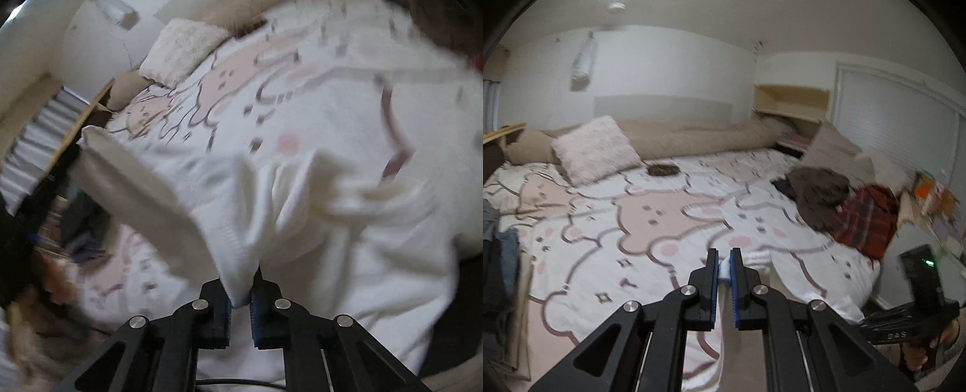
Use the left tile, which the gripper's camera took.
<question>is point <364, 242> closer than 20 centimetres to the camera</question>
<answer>yes</answer>
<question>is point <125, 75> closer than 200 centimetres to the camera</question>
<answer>yes</answer>
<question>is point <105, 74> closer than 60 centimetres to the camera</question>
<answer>no</answer>
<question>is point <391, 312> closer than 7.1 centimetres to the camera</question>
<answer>no</answer>
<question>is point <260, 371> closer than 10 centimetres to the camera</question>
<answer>no</answer>
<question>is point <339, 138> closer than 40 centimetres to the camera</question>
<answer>yes</answer>
